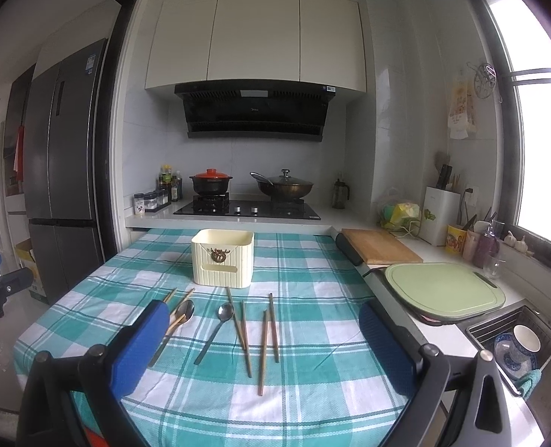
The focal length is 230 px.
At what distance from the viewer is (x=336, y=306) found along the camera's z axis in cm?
53.7

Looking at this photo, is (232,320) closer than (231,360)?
No

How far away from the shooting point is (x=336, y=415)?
0.244 metres

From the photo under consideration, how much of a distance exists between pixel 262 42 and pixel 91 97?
3.164 feet

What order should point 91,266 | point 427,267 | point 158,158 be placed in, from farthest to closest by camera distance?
1. point 158,158
2. point 91,266
3. point 427,267

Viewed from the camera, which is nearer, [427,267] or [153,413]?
[153,413]

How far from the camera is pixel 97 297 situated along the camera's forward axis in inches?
17.95

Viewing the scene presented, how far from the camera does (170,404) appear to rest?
0.235m

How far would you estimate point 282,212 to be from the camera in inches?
48.58

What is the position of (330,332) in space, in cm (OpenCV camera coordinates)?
(11.9, 23.2, 44.1)

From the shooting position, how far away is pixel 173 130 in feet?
4.723

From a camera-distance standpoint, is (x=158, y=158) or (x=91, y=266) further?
(x=158, y=158)

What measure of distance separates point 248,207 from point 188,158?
23.93 inches

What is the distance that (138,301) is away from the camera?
48.1cm

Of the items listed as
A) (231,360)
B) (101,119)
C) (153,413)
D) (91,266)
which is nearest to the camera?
(153,413)

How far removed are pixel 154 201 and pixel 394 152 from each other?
1328 millimetres

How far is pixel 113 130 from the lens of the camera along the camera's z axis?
0.824 metres

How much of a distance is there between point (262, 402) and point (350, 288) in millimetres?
433

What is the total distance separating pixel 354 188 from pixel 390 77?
28.01 inches

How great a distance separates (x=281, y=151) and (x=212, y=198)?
58.6 cm

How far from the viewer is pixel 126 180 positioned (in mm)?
994

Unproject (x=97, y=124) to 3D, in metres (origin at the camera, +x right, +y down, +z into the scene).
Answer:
(-0.865, -0.507, 0.801)

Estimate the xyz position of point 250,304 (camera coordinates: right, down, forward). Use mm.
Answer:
(-61, 198, 532)
